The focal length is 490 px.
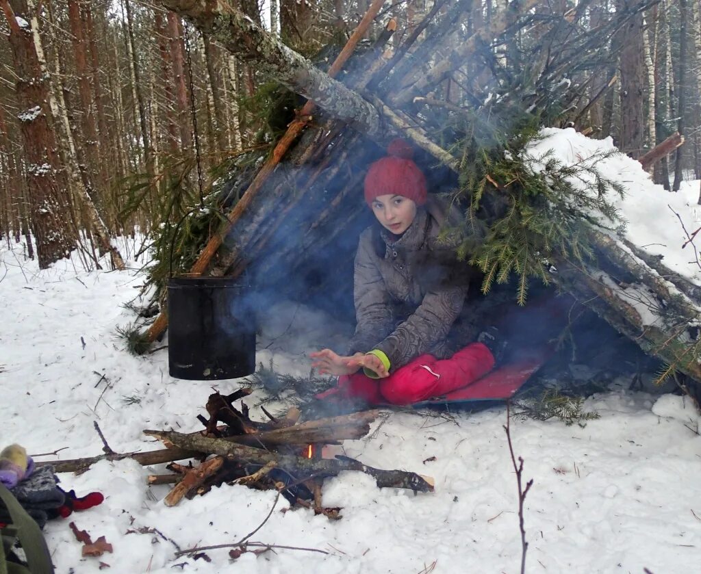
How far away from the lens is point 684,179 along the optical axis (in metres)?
20.3

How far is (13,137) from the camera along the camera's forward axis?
14.7m

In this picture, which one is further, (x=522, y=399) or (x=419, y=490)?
(x=522, y=399)

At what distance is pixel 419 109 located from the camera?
3010mm

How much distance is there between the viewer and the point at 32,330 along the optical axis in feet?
15.0

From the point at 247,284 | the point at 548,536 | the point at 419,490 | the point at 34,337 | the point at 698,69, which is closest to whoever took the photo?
the point at 548,536

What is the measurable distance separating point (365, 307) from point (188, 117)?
6.95 metres

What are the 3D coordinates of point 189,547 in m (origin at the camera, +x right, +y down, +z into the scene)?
(-0.55, 0.90, 1.68)

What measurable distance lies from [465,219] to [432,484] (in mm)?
1394

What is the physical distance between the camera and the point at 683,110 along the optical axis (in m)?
10.6

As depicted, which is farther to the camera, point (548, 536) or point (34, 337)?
point (34, 337)

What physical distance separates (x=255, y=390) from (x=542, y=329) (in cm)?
215

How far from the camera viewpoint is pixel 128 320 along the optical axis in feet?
13.6

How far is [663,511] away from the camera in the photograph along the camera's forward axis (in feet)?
6.01

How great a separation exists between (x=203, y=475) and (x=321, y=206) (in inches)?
75.6

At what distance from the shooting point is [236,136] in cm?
966

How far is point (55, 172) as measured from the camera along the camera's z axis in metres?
7.72

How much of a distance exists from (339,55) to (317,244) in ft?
4.67

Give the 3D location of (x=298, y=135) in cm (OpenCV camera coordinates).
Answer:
(-31, -89, 287)

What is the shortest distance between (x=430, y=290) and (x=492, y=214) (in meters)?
0.61

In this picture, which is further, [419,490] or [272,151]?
[272,151]

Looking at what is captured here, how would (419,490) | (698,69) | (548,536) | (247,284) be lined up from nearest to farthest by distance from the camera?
1. (548,536)
2. (419,490)
3. (247,284)
4. (698,69)

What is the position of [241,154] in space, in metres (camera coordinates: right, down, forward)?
(-0.77, -0.94, 3.46)
